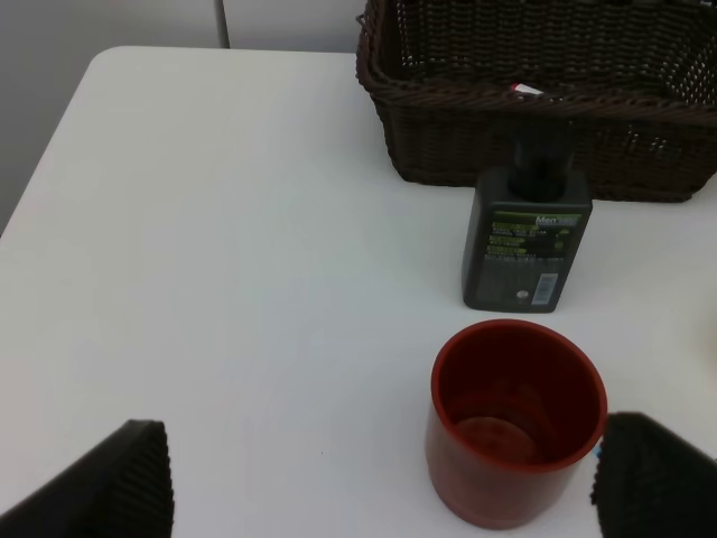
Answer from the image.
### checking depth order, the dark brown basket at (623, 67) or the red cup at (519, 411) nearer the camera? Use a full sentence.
The nearer to the camera, of the dark brown basket at (623, 67) and the red cup at (519, 411), is the red cup.

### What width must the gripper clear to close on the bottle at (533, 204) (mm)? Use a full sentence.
The bottle at (533, 204) measures 63 millimetres across.

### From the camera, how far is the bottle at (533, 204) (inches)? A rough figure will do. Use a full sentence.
The z-distance from the camera to the bottle at (533, 204) is 15 inches.

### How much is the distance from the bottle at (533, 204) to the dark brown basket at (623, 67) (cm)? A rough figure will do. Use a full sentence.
Measured point to point, the bottle at (533, 204) and the dark brown basket at (623, 67) are 31 centimetres apart.

